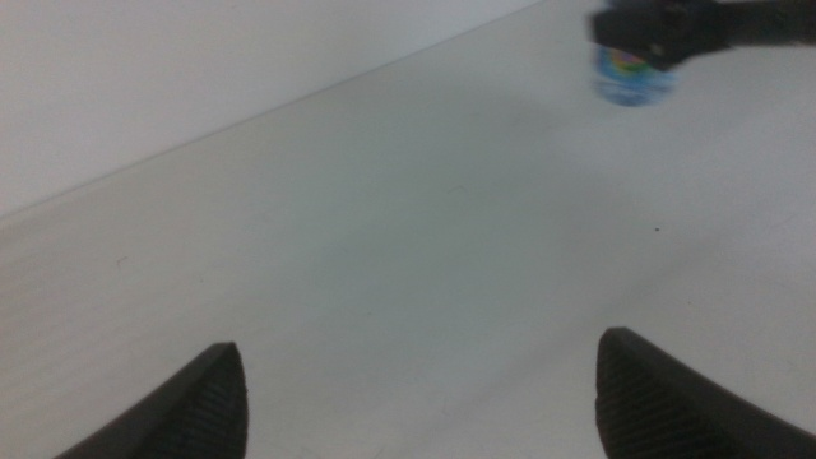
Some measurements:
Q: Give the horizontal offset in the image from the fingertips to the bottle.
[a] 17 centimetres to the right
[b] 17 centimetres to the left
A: [a]
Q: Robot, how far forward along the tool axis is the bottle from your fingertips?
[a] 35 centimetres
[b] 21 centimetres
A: [a]
